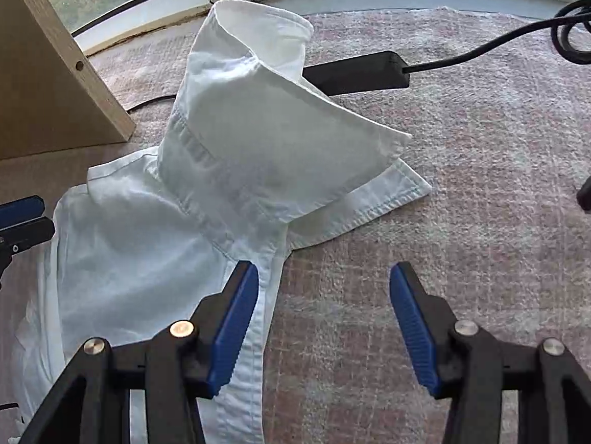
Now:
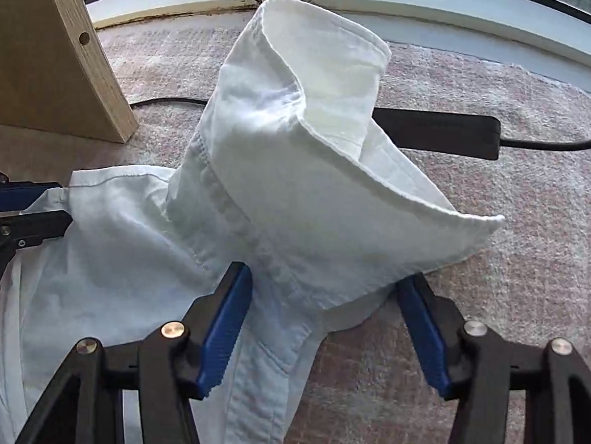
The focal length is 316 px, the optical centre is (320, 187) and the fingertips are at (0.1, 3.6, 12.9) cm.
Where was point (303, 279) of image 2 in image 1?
[267, 202]
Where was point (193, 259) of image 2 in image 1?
[181, 207]
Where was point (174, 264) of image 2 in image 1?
[170, 216]
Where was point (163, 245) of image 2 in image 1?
[160, 203]
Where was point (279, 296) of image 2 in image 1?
[248, 223]
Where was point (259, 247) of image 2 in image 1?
[229, 183]
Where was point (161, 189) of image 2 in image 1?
[153, 160]
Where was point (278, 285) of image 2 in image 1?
[247, 213]
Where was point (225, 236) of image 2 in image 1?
[201, 180]
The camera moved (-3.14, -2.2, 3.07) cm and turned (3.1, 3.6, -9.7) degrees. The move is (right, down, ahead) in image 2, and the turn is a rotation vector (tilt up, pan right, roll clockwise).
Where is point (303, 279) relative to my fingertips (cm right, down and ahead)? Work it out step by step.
In image 1: (267, 202)
Lens distortion: small
With the camera's turn undone = (267, 202) rotated by (-3.1, -3.6, 9.7) degrees = (243, 208)
Shift in y = 208 − 279 = -71 px
Pixels from centre = 208 − 187 = 21 px
Depth = (focal length × move down − pixels from centre × move ahead) / shift = (316 × (-2.2) − 21 × 3.07) / (-71) = (-695.2 − 64.47) / (-71) = -759.67 / (-71) = 10.7 cm
Right of the camera = (x − centre x) × depth / focal length = (303 − 320) × 10.7 / 316 = -0.6 cm
Down from the camera = (y − centre y) × depth / focal length = (279 − 187) × 10.7 / 316 = 3.1 cm
Offset = (right, down, depth) − fingertips = (-0.6, 3.1, 10.7) − (0.1, 3.6, 12.9) = (-0.7, -0.5, -2.2) cm
If I closed now, would that point be between the fingertips? yes
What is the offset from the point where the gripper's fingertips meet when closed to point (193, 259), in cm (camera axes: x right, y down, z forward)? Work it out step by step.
In image 1: (181, 207)
Lens distortion: too large to triangulate
Depth ≈ 12.5 cm
Right of the camera ≈ -5.4 cm
Down from the camera ≈ 3.1 cm
Offset = (right, down, depth) − fingertips = (-5.4, 3.1, 12.5) − (0.1, 3.6, 12.9) = (-5.5, -0.5, -0.4) cm
If I closed now, would that point be between the fingertips? no
